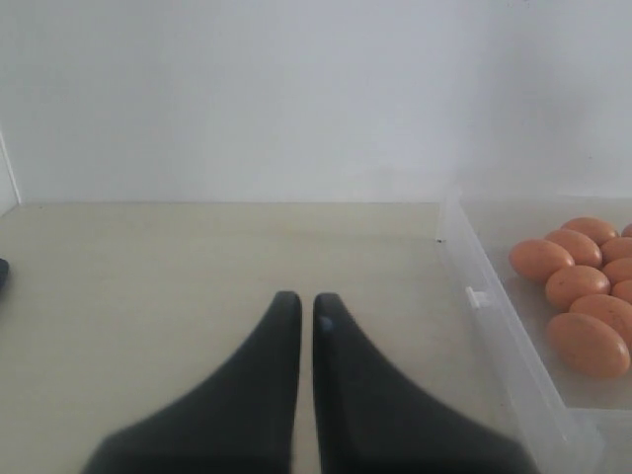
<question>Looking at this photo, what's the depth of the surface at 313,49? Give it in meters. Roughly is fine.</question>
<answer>~0.60 m</answer>
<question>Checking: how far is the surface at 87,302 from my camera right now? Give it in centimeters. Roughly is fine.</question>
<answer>~50 cm</answer>
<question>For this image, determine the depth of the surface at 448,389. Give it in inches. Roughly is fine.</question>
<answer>~15 in</answer>
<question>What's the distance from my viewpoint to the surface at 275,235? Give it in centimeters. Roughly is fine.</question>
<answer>~61 cm</answer>
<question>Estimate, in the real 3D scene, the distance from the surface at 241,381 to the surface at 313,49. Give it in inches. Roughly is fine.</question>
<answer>~23 in</answer>
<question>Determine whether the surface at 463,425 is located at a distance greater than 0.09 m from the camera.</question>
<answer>no</answer>
